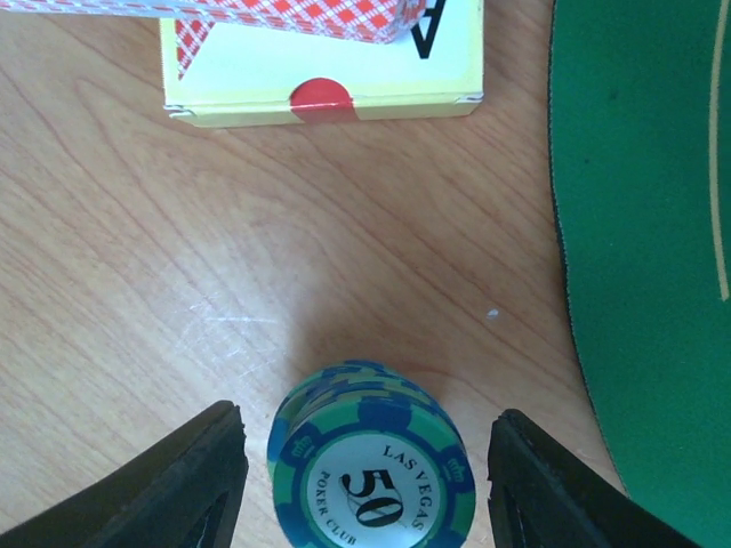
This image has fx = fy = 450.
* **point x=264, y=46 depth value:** 0.09 m
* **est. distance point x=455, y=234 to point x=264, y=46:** 0.06 m
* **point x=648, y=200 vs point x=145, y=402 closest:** Point x=648, y=200
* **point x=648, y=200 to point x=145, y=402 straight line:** 0.14 m
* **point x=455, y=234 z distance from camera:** 0.11 m
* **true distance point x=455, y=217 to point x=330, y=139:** 0.04 m
